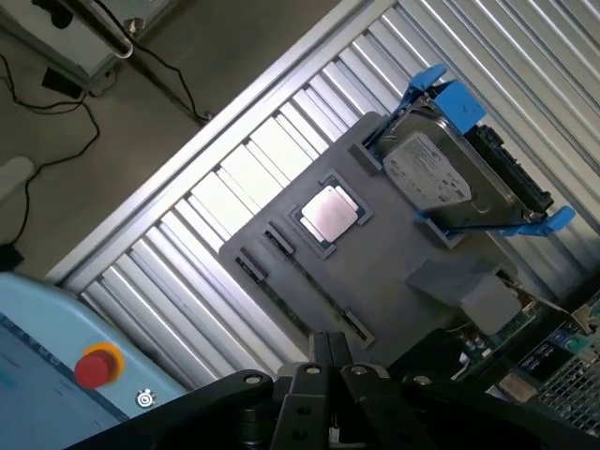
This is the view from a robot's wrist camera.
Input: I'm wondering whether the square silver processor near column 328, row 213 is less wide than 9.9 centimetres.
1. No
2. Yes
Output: 2.
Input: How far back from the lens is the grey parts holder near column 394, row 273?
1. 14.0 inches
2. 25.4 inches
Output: 1.
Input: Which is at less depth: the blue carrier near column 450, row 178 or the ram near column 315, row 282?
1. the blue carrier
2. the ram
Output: 1.
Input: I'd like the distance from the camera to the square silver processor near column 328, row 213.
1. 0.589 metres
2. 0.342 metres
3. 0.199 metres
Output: 2.
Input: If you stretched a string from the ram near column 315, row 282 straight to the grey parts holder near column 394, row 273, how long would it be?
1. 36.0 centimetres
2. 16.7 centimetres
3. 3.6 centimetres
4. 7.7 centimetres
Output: 4.
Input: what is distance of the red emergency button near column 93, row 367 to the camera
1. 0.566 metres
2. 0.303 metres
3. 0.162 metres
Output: 2.
